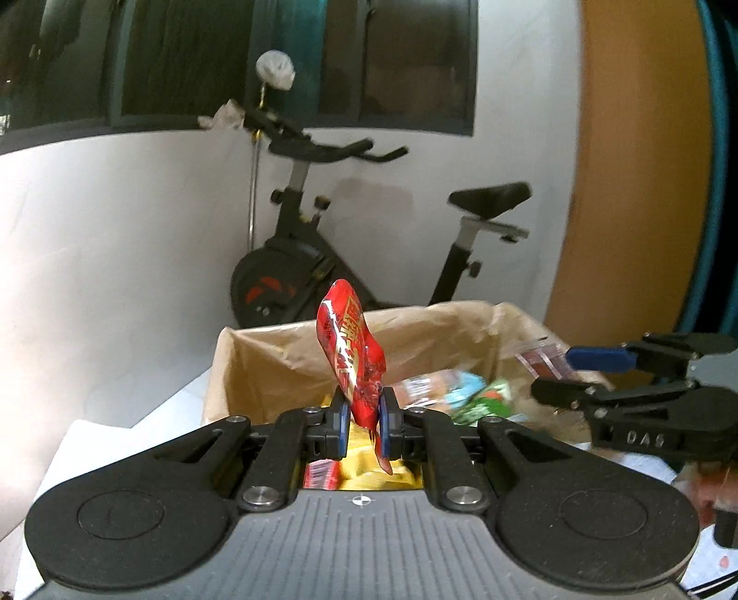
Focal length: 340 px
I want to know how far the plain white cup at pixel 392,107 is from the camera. I can't spot any plain white cup.
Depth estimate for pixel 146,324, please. Around 99.7 centimetres.
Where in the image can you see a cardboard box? 258,364
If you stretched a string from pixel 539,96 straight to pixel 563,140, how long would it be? Roughly 18.7 centimetres.
